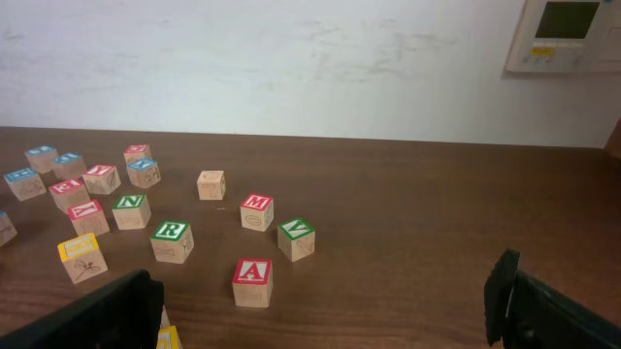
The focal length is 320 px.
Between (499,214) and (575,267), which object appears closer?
(575,267)

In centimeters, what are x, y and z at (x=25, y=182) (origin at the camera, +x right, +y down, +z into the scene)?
(-37.8, 1.2, 41.8)

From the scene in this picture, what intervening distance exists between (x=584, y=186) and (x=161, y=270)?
2.035 ft

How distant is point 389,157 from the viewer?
1.852 ft

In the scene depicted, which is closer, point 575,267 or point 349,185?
point 575,267

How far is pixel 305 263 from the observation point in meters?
0.335

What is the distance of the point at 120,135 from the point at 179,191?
0.895ft

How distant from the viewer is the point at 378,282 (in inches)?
12.38

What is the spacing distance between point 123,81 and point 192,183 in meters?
0.283

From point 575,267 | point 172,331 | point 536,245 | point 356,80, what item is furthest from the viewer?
point 356,80

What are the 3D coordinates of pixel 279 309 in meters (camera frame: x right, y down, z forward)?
(-0.025, 0.123, 0.284)

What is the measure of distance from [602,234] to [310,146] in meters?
0.435

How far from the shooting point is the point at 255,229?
38.0 cm

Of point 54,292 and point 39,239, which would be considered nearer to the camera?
point 54,292

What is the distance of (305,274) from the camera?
0.322 m

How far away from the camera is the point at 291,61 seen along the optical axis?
0.560m

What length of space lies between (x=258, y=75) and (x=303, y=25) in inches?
4.61

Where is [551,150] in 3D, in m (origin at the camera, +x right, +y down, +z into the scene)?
(0.476, -0.045, 0.609)

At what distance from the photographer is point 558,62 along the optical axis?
0.535 meters

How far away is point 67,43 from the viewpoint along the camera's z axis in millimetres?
556

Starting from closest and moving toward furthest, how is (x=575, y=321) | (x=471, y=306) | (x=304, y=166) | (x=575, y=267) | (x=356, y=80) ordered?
(x=575, y=321) → (x=471, y=306) → (x=575, y=267) → (x=304, y=166) → (x=356, y=80)

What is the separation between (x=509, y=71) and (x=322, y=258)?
48.7 centimetres

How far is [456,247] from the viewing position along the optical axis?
14.29 inches
